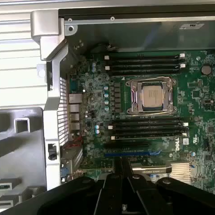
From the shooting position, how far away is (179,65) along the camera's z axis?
1.134 feet

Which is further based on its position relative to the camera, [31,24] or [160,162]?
[160,162]

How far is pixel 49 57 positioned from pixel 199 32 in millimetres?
226

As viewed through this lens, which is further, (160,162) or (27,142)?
(27,142)

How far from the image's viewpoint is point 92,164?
0.308 m

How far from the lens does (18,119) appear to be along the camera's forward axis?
13.25 inches

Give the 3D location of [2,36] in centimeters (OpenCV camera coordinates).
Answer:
(-22.7, -15.2, 37.9)

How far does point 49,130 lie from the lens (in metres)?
0.208

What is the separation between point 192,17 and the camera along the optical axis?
9.03 inches

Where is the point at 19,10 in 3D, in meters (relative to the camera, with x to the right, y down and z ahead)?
(-0.190, -0.210, 0.378)

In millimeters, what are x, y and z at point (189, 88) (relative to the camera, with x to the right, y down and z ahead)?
(166, -39, 356)

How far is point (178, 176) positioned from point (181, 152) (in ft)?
0.157

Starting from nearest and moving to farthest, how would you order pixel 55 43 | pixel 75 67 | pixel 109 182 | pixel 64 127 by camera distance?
1. pixel 109 182
2. pixel 55 43
3. pixel 64 127
4. pixel 75 67

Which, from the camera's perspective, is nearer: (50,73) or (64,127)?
(50,73)

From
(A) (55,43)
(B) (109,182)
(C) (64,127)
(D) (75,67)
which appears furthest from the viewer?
(D) (75,67)

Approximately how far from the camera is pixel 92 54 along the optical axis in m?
0.358

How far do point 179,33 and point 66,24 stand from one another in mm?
175

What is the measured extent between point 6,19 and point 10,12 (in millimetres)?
18

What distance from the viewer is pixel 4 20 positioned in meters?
0.379

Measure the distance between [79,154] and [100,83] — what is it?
146mm

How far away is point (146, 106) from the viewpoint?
0.352 meters

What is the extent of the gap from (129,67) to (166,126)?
14.1 cm

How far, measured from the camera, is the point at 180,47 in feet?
1.115
